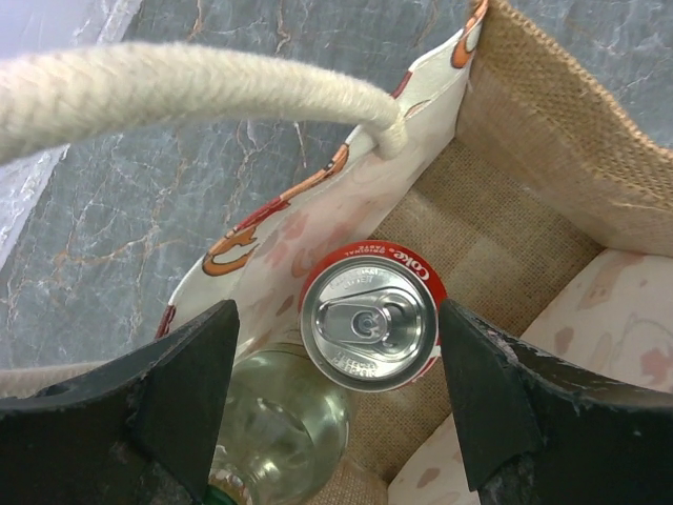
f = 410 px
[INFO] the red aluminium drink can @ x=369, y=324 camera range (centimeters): 16.1
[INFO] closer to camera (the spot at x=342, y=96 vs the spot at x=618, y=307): spot at x=342, y=96
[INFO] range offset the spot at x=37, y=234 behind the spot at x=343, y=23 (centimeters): 4.3
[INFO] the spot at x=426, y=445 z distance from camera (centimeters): 26.0
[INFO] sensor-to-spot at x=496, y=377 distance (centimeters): 9.1
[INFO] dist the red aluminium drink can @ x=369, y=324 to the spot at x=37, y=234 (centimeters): 29.5
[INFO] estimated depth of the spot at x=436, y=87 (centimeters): 13.7
